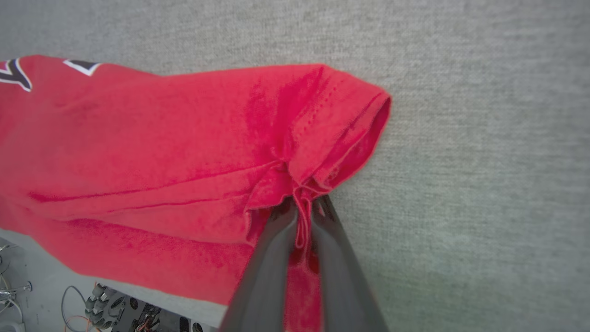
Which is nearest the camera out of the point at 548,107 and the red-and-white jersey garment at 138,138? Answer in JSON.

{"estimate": "point at 548,107"}

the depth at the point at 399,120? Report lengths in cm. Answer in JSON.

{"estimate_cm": 8}

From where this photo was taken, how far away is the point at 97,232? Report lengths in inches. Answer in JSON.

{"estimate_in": 5}

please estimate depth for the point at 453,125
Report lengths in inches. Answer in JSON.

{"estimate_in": 3}

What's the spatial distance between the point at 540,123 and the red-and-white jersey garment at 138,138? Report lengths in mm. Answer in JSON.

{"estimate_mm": 161}

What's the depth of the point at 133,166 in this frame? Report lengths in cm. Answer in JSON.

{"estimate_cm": 11}

